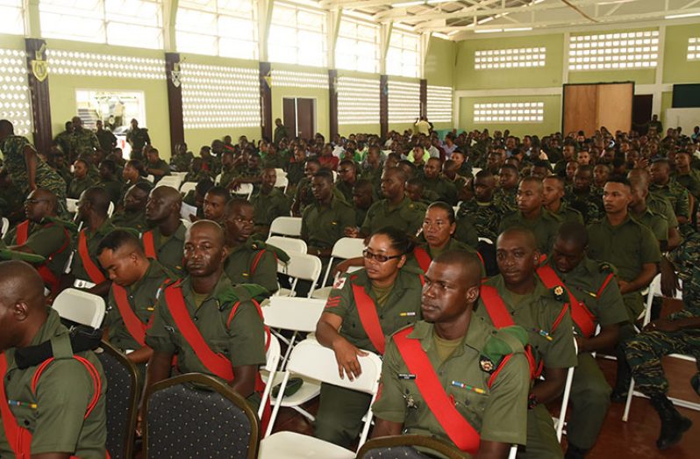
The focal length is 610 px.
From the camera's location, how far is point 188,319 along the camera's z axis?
2.96 meters

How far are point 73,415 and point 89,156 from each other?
8.12m

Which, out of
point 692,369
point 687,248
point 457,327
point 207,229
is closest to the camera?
point 457,327

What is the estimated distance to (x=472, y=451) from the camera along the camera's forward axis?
2.30 m

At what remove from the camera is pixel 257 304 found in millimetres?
3002

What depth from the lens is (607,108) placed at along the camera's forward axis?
24.8 meters

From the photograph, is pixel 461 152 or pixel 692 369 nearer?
pixel 692 369

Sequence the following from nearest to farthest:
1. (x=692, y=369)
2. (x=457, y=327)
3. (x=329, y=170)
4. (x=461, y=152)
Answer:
(x=457, y=327), (x=692, y=369), (x=329, y=170), (x=461, y=152)

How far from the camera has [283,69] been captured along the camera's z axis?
17719 millimetres

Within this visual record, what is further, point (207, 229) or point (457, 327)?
point (207, 229)

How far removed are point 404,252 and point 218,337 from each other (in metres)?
1.11

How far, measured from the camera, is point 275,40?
57.2ft

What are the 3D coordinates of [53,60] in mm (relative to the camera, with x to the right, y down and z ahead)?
(-5733, -3269, 11797)

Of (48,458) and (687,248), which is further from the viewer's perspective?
(687,248)

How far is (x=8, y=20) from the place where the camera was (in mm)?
10977

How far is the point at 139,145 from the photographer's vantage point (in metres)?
13.0

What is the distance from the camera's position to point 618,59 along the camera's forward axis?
2433 centimetres

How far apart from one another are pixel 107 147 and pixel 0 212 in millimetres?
5378

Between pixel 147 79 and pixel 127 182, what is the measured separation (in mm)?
6903

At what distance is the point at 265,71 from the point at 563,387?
1525 centimetres

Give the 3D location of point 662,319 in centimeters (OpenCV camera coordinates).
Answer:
(194, 56, 378)

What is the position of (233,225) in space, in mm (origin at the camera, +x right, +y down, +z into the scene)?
(-834, -31, 4383)

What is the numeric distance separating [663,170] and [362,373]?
527cm
